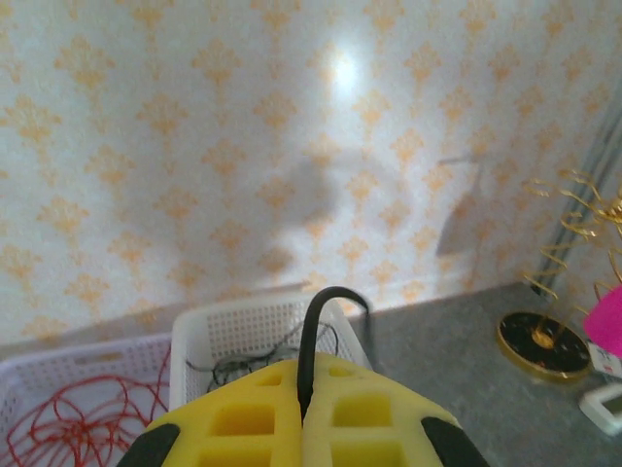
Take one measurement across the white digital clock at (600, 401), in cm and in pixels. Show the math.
Physical size ~ 6.4 cm
Opposite edges: (600, 387), (600, 429)
Size in pixels = 429 - 387 = 42 px
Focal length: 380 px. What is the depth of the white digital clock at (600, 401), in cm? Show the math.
Depth = focal length * physical size / size in pixels = 380 * 6.4 / 42 = 57.9 cm
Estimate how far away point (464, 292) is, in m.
0.84
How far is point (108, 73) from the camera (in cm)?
42.9
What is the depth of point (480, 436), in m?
0.56
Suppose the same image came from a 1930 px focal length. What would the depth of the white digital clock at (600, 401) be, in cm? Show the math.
Depth = focal length * physical size / size in pixels = 1930 * 6.4 / 42 = 294.1 cm
